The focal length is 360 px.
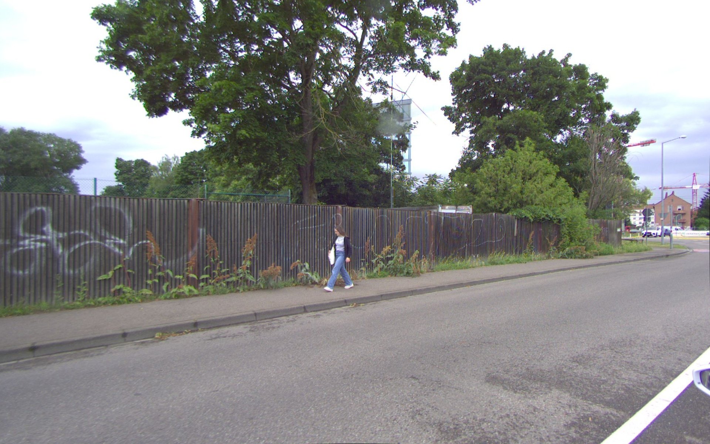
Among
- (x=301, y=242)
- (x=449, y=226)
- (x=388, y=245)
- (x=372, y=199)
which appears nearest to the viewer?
(x=301, y=242)

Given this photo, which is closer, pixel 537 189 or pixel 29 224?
pixel 29 224

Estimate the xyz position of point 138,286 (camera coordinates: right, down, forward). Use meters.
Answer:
(-4.50, 1.22, 7.48)

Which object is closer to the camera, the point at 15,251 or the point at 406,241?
the point at 15,251

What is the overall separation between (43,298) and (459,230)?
12.2 m

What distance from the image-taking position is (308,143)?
19.8m

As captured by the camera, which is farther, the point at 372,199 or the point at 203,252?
the point at 372,199

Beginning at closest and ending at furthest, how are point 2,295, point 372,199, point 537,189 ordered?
point 2,295 → point 537,189 → point 372,199

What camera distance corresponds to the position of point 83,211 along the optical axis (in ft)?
23.1

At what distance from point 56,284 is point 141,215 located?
1.86 m

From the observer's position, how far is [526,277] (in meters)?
11.0

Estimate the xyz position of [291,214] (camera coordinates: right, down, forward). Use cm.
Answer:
(-179, -26, 978)

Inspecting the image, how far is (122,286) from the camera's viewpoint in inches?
288

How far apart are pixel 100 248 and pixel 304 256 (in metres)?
4.58

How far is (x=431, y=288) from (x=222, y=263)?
5156mm

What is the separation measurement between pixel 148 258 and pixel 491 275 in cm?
918

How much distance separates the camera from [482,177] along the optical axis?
79.2 ft

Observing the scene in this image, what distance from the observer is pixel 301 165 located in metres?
20.3

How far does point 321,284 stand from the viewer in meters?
8.99

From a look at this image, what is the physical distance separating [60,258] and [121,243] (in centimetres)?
100

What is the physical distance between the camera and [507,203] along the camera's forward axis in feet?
70.1

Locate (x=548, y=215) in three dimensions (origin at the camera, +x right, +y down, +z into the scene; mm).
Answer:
(9678, -422, 18492)

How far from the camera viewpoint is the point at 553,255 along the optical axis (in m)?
17.4
